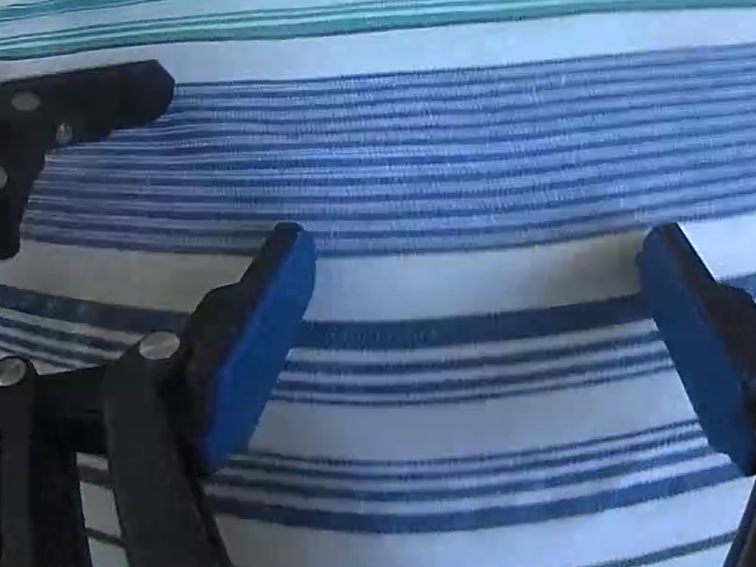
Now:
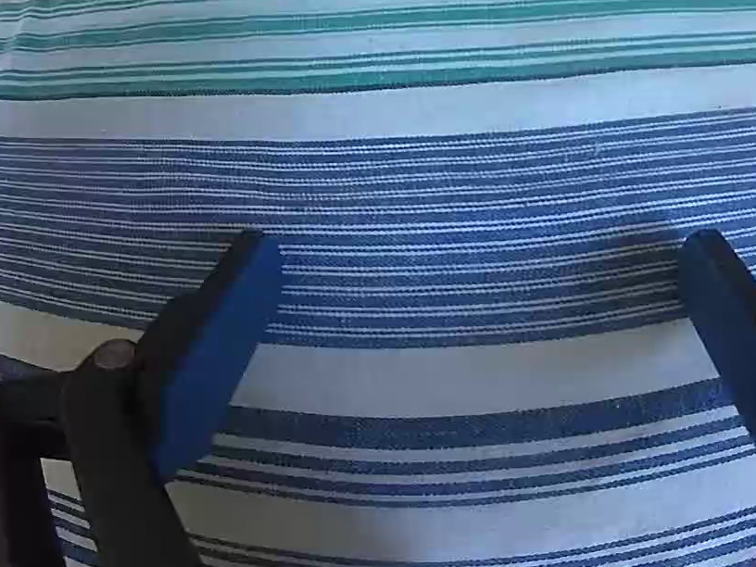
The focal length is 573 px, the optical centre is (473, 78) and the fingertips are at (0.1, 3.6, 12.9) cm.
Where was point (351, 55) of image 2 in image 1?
[340, 3]
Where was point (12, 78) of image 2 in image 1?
[20, 41]
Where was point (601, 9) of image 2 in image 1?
out of view
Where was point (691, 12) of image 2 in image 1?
out of view
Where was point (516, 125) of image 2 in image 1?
[488, 61]
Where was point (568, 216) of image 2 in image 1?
[536, 142]
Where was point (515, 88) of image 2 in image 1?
[487, 29]
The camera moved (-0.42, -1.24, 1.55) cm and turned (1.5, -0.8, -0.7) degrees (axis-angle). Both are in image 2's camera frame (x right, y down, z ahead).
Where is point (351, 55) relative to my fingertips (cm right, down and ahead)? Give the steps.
Match in image 1: (340, 3)
Lens distortion: small
Without the rotation = (340, 3) rotated by (-1.5, 0.8, 0.7) degrees = (350, 17)
Parallax in y = 17 − 55 = -38 px
Pixels from centre = 17 − 78 = -61 px
Depth = (focal length × move down − pixels from centre × move ahead) / parallax = (573 × (-1.24) − (-61) × 1.55) / (-38) = (-710.52 − (-94.55)) / (-38) = -615.97 / (-38) = 16.2 cm
Right of the camera = (x − centre x) × depth / focal length = (351 − 473) × 16.2 / 573 = -3.4 cm
Down from the camera = (y − centre y) × depth / focal length = (55 − 78) × 16.2 / 573 = -0.7 cm
From the fingertips = (right, down, depth) − fingertips = (-3.4, -0.7, 16.2) − (0.1, 3.6, 12.9) = (-3.5, -4.3, 3.3) cm
Between the fingers? no
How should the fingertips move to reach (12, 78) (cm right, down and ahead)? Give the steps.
Match in image 1: (20, 41)
Lens distortion: too large to triangulate
Estimated depth ≈ 15.4 cm
Right of the camera ≈ -16.4 cm
Down from the camera ≈ 0.0 cm
From the fingertips = (right, down, depth) − fingertips = (-16.4, 0.0, 15.4) − (0.1, 3.6, 12.9) = (-16.5, -3.6, 2.5) cm
Between the fingers? no
